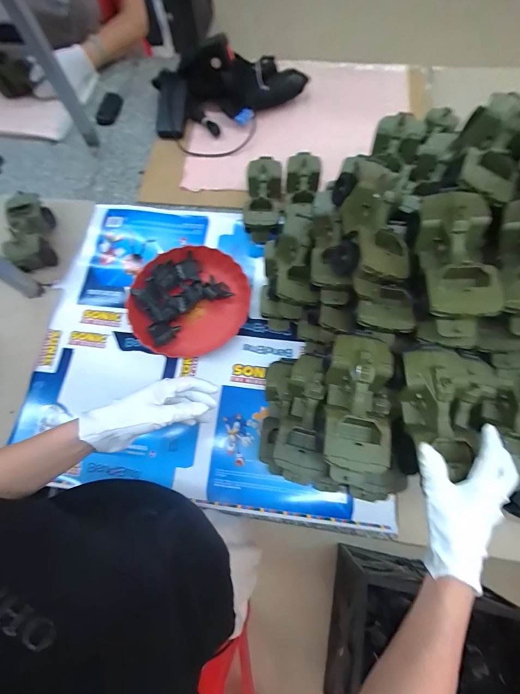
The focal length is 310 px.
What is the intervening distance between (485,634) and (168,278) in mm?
1176

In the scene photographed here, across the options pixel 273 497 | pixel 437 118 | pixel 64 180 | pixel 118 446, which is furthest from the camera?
pixel 64 180

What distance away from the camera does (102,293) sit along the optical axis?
0.681m

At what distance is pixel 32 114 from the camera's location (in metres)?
0.825

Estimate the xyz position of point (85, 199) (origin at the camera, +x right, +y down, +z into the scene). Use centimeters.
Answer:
(-43.2, -36.3, 77.7)

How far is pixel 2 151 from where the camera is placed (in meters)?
0.810

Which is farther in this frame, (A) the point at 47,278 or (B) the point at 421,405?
(A) the point at 47,278

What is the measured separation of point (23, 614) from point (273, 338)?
523mm

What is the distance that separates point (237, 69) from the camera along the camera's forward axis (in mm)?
793

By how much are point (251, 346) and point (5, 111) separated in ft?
3.073

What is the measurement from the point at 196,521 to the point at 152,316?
39.5cm

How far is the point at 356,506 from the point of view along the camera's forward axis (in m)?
0.533

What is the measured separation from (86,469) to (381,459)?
501 mm

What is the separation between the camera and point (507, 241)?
42.4 cm

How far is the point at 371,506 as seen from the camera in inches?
20.87

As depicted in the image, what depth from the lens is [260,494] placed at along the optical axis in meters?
0.552

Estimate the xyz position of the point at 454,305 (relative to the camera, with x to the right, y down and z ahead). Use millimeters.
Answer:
(228, -48, 369)

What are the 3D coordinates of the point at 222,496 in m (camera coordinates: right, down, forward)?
(-0.066, 0.263, 0.552)

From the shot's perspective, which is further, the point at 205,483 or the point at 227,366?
the point at 227,366

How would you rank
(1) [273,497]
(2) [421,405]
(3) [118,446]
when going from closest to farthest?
1. (3) [118,446]
2. (2) [421,405]
3. (1) [273,497]

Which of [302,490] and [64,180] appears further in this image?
[64,180]

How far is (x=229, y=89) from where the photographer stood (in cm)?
82.2

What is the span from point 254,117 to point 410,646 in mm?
1010
